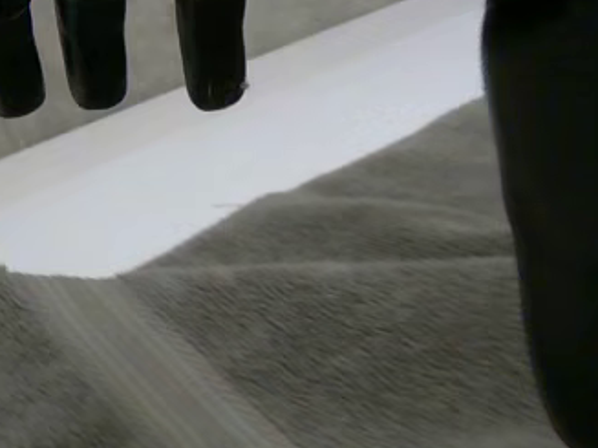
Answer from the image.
depth from camera for point (138, 189)
58.6 cm

Camera-to-point (412, 94) range?
73.7 cm

Tell me the distance between the camera and point (308, 74).
80.2 cm

What's the depth of point (13, 154) in this frame?
69.8 cm

What's the camera depth reading for point (225, 189)?
57.5 cm

what is distance of point (154, 114) to the camera
74.3 cm

how far away is point (370, 53) from the camera in this shot
84.6 cm

Not the pixel distance, the real one: how far is point (370, 53) from point (13, 154)?
40.6 cm

